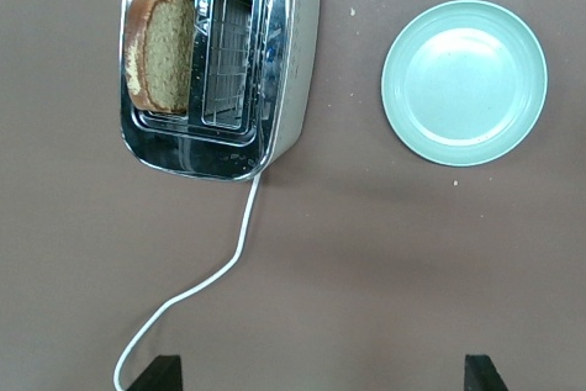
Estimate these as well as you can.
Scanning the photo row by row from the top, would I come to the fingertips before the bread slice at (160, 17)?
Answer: No.
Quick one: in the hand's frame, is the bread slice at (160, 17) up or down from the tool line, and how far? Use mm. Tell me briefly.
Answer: You'd move 181 mm up.
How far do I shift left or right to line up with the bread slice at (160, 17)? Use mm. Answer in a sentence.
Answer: The lateral shift required before the jaws line up with the bread slice at (160, 17) is 155 mm left.
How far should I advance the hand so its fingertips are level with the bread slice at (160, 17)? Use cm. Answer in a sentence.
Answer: In the gripper's forward direction, the gap from the tips to the bread slice at (160, 17) measures 25.4 cm.
